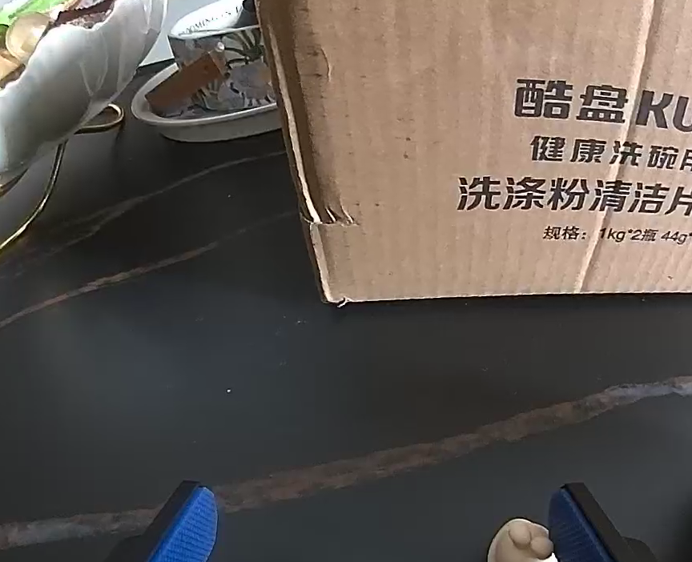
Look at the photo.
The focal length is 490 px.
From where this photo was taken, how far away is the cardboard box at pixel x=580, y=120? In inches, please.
5.1 inches
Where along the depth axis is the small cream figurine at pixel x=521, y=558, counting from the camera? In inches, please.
4.0 inches
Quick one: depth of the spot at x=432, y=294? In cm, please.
19.1 centimetres
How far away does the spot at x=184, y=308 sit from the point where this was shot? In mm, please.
216 millimetres
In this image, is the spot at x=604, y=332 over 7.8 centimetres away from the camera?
yep
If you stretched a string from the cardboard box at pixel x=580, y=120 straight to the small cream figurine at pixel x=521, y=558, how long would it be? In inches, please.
4.8 inches
